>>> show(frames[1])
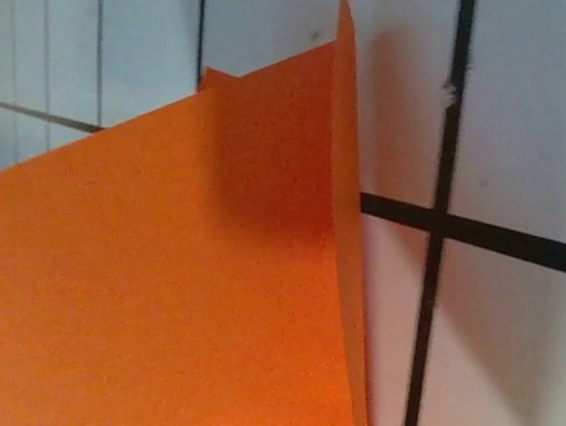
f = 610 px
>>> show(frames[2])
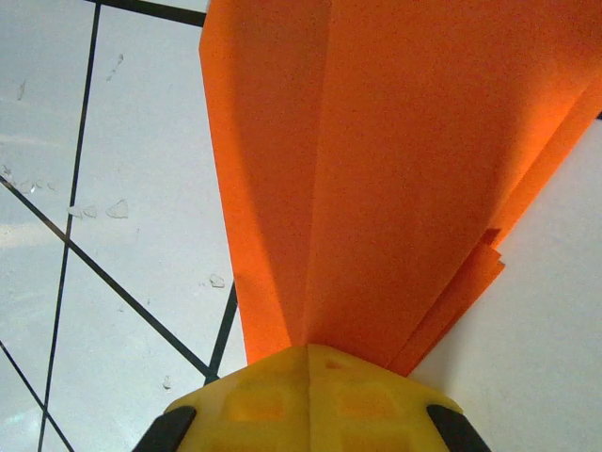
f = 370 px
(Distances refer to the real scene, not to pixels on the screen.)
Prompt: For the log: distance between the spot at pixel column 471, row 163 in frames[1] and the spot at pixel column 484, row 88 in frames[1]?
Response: About 11mm.

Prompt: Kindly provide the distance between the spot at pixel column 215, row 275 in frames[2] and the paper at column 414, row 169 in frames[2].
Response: About 68mm.

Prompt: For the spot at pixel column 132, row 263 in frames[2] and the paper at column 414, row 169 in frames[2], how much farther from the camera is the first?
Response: About 67mm.

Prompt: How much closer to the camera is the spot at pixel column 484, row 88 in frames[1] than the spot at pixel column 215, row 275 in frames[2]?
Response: 21mm.

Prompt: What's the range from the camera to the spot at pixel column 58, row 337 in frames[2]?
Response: About 180mm.

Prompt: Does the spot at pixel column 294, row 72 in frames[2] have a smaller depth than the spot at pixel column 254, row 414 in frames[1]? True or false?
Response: True.

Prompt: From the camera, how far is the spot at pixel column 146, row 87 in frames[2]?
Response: About 125mm.

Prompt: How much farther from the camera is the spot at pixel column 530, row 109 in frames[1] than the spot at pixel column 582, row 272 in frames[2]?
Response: 22mm.

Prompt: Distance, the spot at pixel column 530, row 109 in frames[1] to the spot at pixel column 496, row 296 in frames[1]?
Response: About 28mm.

